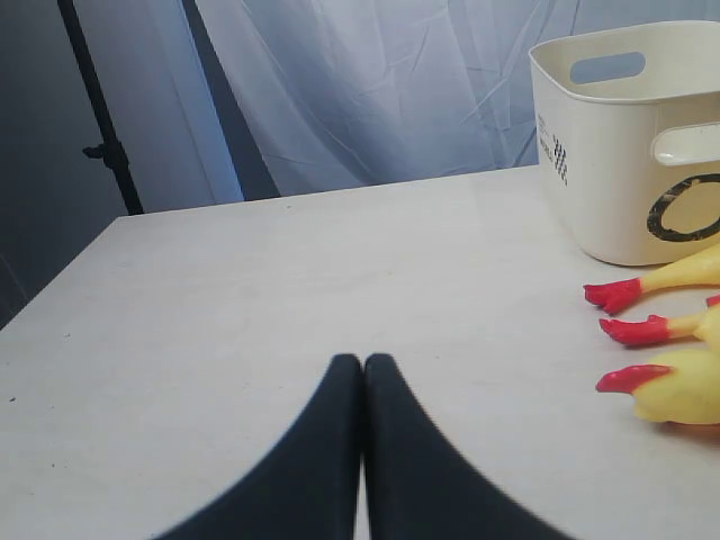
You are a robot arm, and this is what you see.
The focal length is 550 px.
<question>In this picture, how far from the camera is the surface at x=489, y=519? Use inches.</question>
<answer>2.5in</answer>
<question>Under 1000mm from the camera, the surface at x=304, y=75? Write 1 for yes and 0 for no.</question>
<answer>1</answer>
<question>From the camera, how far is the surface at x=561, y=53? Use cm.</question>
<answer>58.6cm</answer>
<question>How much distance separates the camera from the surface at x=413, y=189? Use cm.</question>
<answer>66.9cm</answer>
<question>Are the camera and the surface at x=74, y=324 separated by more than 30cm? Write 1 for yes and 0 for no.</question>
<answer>1</answer>
